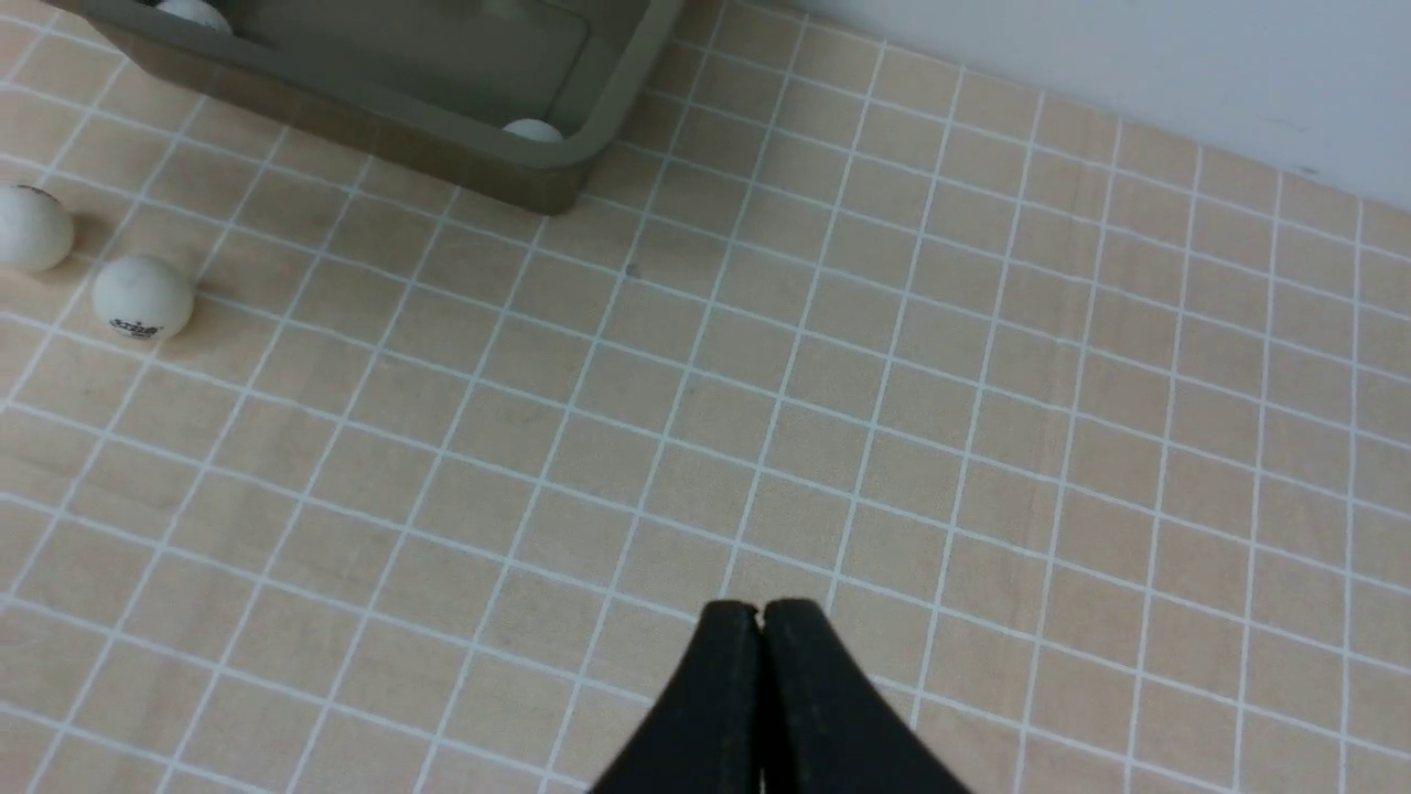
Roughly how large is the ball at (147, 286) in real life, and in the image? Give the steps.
Physical size ≈ 3.7 cm
Edges: (124, 334), (161, 260)
Apparent size = √((161 − 124)² + (334 − 260)²) = 83 px
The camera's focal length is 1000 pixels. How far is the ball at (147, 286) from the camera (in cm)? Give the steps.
Depth = focal length × physical size / apparent size = 1000 × 3.7 / 83 = 44.6 cm
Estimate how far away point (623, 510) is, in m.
0.465
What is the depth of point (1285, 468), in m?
0.508
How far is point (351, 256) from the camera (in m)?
0.502
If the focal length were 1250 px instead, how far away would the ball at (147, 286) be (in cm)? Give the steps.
Depth = focal length × physical size / apparent size = 1250 × 3.7 / 83 = 55.7 cm
